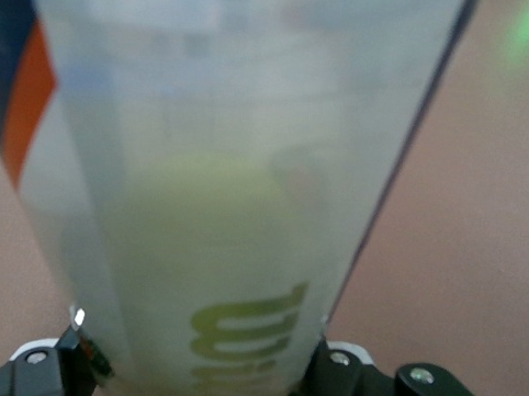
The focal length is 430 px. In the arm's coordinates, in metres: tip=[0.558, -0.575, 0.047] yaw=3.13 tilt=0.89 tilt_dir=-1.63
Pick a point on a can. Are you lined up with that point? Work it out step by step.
Can: pixel (211, 144)
Where the gripper would land if lowered straight down: (199, 376)
Error right in the image ≈ 0.003 m
Error up in the image ≈ -0.027 m (measured parallel to the ground, though from here the point appears above the landing spot)
Image right, in the arm's axes = (cos(yaw), sin(yaw)) = (cos(3.13), sin(3.13)) = (-1.000, 0.012)
Image up, in the arm's axes = (-sin(yaw), cos(yaw)) = (-0.012, -1.000)
Move = error right × image right + error up × image up = 0.003 × (-1.000, 0.012) + (-0.027) × (-0.012, -1.000) = (-0.003, 0.027) m
Goal = tip + move = (0.558, -0.575) + (-0.003, 0.027) = (0.555, -0.548) m
Length of the move = √((-0.003)² + 0.027²) = 0.027 m
Lined up (within 0.02 m)? 0.027 ≥ 0.02, so no
